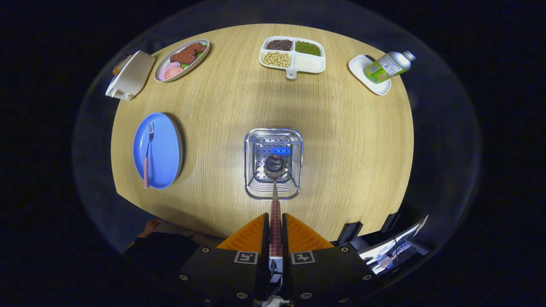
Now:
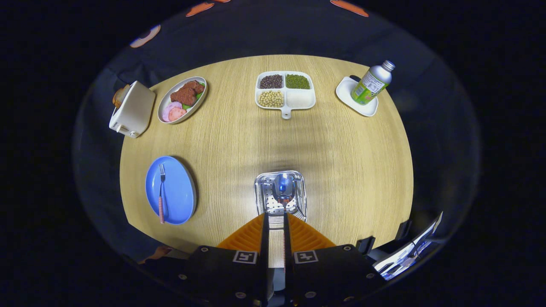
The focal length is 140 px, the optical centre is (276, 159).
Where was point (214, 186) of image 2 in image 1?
[202, 145]
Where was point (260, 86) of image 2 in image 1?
[266, 47]
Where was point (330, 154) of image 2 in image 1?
[333, 122]
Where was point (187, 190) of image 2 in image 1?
[173, 148]
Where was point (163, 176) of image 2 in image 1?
[151, 134]
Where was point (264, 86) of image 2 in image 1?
[271, 48]
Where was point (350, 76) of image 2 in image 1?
[366, 55]
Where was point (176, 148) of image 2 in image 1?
[168, 104]
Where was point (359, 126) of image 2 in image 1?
[367, 101]
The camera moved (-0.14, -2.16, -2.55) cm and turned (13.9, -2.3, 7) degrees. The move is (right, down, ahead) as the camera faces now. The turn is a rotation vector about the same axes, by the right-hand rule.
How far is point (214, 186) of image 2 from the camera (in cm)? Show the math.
Same point in image 1: (202, 145)
Lens distortion: too large to triangulate
Depth ~ 29.2 cm
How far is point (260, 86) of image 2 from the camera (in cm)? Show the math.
Same point in image 1: (266, 47)
Lens distortion: too large to triangulate
Depth ~ 32.8 cm
